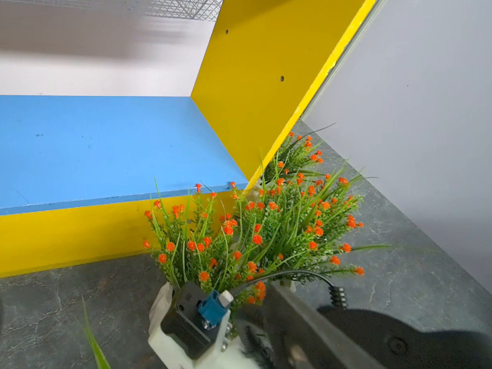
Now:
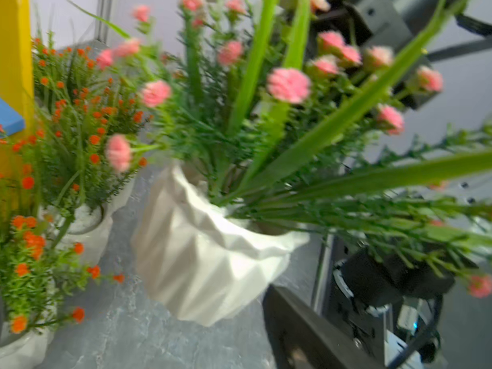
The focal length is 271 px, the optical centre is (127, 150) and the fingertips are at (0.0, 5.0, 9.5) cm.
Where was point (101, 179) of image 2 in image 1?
[308, 263]
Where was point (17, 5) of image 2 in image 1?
[292, 113]
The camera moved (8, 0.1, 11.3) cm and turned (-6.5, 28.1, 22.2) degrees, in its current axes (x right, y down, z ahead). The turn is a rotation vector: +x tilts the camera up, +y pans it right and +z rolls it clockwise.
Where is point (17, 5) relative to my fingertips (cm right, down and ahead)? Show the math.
In image 1: (292, 113)
Lens distortion: small
Without the rotation = (292, 113) rotated by (6.5, -28.1, -22.2) degrees = (119, 59)
Shift in x = 119 - 17 = 102 px
Pixels from centre = 119 - 127 = -8 px
Depth = (focal length * move right - pixels from centre * move ahead) / shift = (271 * 8 - (-8) * 11.3) / 102 = (2168 - (-90.4)) / 102 = 2258.4 / 102 = 22.1 cm
Right of the camera ~ -9.1 cm
Down from the camera ~ -11.1 cm
Offset = (right, down, depth) - fingertips = (-9.1, -11.1, 22.1) - (0.0, 5.0, 9.5) = (-9.1, -16.1, 12.6) cm
Between the fingers? no
